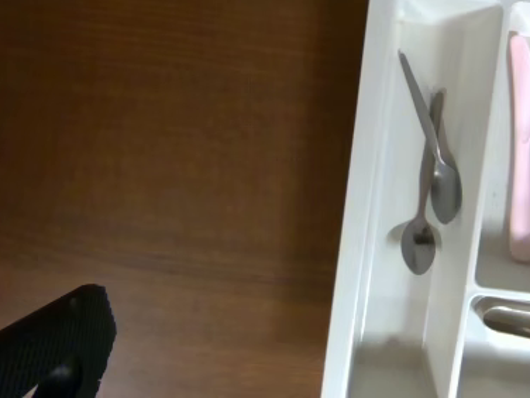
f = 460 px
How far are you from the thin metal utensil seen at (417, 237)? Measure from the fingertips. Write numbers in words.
twenty-six centimetres

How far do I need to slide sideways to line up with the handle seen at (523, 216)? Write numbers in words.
right: fifteen centimetres

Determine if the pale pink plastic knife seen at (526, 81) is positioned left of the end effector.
no

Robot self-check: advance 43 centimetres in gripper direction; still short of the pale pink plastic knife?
no

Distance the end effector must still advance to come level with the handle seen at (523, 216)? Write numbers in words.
twenty-three centimetres

